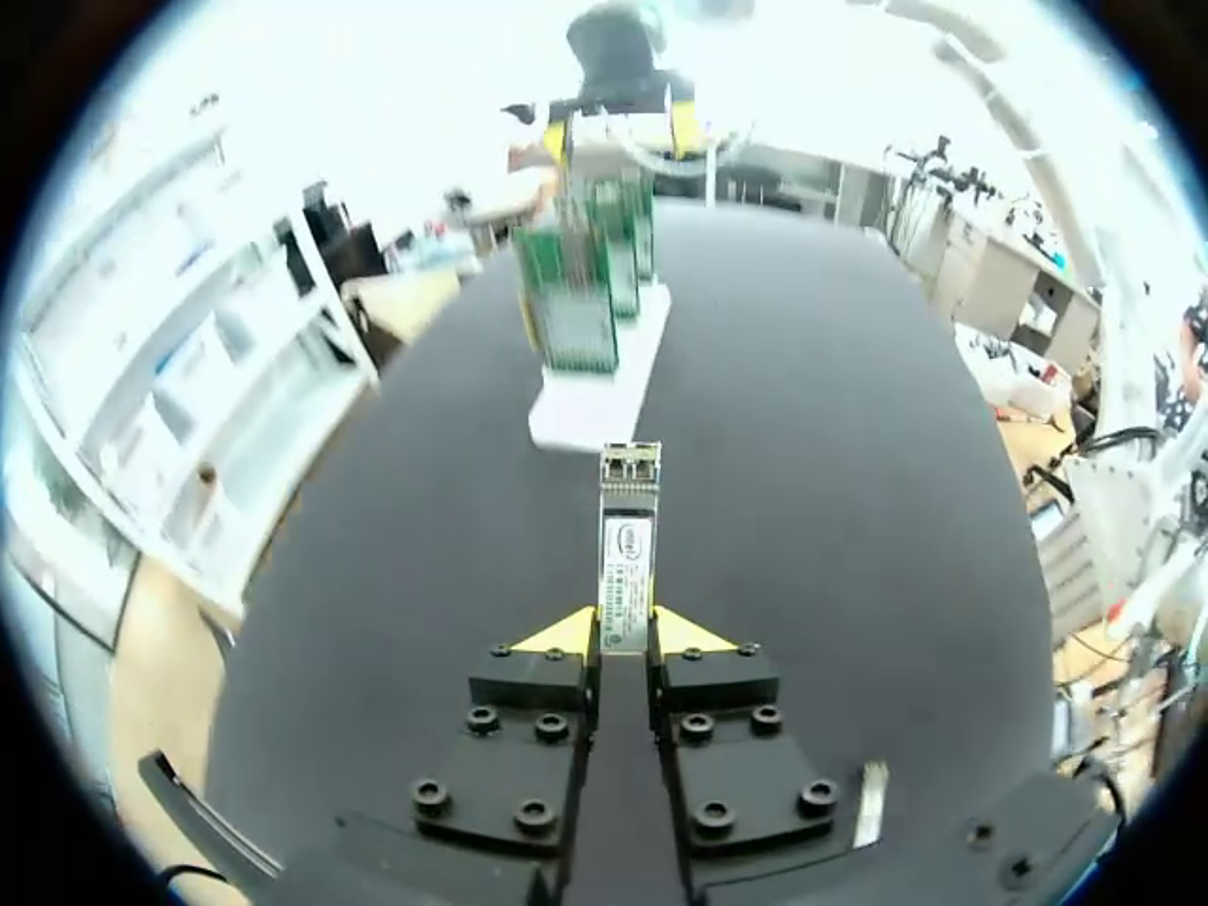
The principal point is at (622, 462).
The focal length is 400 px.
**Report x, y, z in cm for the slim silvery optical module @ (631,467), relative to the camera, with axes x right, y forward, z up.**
(0.2, 9.8, -0.1)

